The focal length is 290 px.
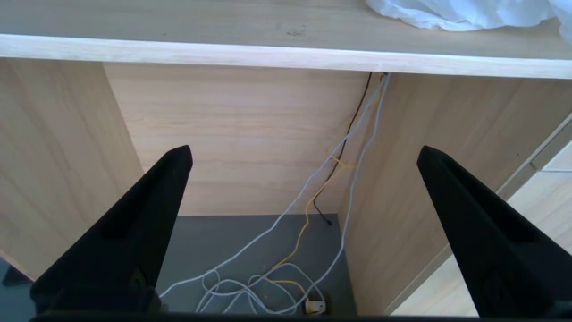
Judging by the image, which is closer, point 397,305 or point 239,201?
point 397,305

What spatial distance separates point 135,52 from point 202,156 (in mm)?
778

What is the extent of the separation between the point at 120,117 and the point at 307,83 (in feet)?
1.755

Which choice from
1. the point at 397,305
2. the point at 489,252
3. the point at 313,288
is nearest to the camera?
the point at 489,252

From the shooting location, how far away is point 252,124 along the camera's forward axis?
901 millimetres

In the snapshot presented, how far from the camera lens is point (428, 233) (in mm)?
630

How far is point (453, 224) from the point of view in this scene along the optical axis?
0.340ft

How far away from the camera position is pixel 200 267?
1085mm

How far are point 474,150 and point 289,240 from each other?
800 millimetres

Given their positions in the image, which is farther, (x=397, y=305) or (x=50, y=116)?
(x=397, y=305)

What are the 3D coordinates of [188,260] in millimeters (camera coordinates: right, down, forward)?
(-367, 339, 1099)

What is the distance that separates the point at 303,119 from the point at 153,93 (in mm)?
433

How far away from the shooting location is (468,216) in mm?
95

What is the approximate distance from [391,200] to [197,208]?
772 mm

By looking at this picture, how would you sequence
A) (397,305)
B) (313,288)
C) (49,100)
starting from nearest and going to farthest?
(49,100)
(397,305)
(313,288)

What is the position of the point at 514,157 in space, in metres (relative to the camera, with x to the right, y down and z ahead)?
(0.336, -0.020, 0.425)

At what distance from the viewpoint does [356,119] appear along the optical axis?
0.887m

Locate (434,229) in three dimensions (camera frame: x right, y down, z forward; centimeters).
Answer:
(31.1, 12.3, 60.9)

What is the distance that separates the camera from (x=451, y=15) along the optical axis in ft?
0.872

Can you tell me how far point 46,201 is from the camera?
0.562 meters

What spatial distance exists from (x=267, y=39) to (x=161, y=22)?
0.100 meters

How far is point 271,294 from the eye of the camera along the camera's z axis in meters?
1.048

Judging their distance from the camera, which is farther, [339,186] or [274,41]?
[339,186]
